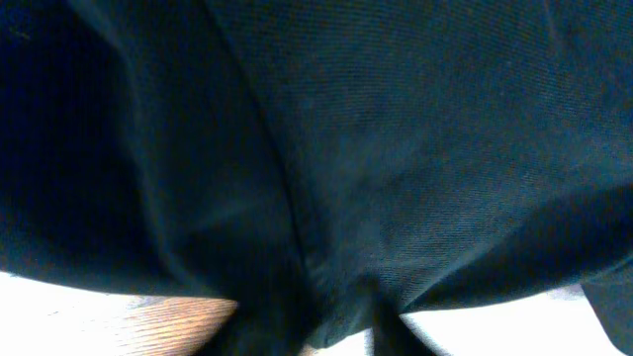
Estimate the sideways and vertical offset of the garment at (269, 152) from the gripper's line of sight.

Left 13 mm and up 39 mm

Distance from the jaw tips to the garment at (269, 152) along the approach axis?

About 14 mm

